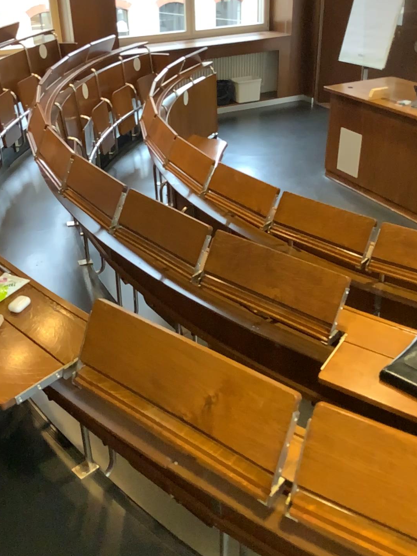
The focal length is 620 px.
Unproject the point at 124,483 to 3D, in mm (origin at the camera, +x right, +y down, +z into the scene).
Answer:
(-320, 784, 2373)

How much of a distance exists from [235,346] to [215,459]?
137cm

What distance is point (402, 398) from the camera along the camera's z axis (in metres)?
1.76

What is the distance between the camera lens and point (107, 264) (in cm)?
345

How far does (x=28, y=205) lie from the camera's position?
488 cm

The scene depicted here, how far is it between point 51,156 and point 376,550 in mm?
2835

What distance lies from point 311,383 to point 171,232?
80cm

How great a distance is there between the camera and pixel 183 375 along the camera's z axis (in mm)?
1309

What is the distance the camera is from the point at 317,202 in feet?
9.66

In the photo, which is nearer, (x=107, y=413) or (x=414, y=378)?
(x=107, y=413)

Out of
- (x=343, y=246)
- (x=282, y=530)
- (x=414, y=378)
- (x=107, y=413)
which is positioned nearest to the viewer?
(x=282, y=530)

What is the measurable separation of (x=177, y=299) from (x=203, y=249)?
601 millimetres

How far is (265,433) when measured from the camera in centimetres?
118

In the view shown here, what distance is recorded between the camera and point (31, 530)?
200 cm

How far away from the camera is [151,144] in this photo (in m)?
4.17

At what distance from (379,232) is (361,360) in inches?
38.8

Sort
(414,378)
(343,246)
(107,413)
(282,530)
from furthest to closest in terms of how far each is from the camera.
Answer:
(343,246), (414,378), (107,413), (282,530)

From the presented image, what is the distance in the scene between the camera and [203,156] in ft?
11.8

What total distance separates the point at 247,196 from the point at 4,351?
1.93 metres

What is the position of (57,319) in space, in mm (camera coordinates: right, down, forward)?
(-410, 113, 1676)

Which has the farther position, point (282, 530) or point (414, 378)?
point (414, 378)

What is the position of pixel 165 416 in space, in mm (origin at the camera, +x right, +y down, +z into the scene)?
(-92, 297, 1335)
